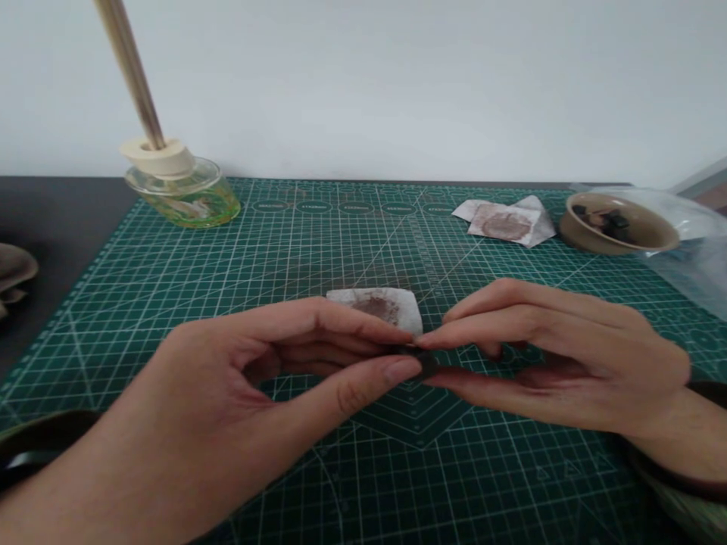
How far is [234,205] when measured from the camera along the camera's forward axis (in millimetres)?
242

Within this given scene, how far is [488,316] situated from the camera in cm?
9.9

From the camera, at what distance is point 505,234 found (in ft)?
0.841

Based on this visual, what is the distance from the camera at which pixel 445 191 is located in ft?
1.042

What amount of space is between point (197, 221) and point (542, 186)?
45.3 centimetres

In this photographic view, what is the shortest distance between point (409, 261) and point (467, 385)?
0.497 feet

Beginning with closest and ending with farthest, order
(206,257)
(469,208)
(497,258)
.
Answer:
(206,257)
(497,258)
(469,208)

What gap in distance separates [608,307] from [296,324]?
13.2cm

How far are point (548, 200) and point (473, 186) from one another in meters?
0.109

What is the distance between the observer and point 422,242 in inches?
9.94

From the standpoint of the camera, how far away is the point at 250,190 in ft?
0.910

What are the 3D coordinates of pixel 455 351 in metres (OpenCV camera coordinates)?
(0.071, 0.081, 0.180)

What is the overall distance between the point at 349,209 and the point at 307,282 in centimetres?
13.2

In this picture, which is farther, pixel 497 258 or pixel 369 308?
pixel 497 258

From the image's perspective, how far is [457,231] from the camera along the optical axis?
26.9cm

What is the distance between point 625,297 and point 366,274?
258mm

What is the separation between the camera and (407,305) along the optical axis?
0.195 m

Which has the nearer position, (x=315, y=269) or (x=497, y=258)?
(x=315, y=269)

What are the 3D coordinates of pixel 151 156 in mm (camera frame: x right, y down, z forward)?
(-156, -114, 179)

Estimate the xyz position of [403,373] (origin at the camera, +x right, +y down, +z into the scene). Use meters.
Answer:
(0.016, 0.055, 0.096)

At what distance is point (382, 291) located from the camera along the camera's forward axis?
202 mm

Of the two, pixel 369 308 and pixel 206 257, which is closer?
pixel 369 308

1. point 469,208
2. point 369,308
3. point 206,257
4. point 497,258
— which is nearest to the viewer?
point 369,308
